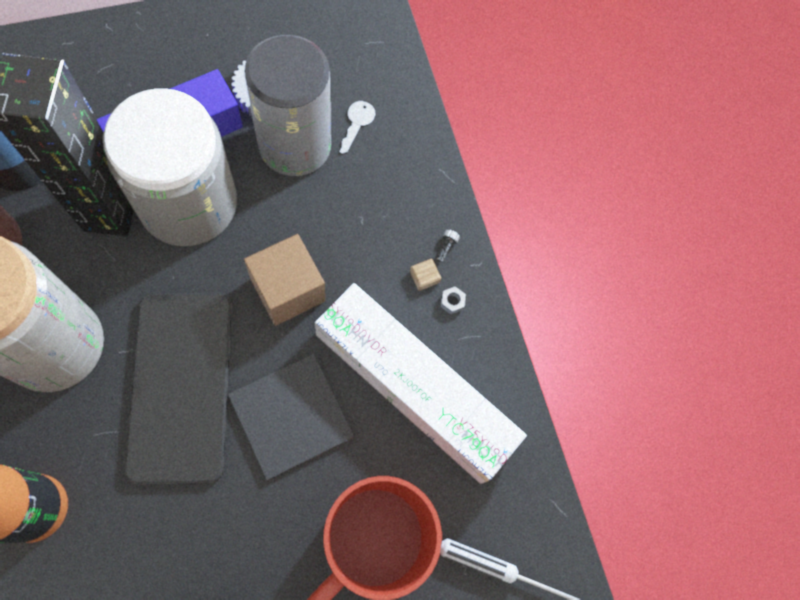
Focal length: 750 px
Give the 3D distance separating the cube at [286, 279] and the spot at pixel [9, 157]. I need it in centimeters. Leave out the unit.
24.9

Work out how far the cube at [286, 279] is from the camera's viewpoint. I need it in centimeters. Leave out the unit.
60.2

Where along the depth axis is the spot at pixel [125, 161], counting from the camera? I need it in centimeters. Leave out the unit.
54.5

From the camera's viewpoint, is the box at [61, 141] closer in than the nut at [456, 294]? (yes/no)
yes

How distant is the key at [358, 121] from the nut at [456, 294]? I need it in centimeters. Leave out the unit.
19.2

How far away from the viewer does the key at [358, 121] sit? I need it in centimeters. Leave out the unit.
70.3

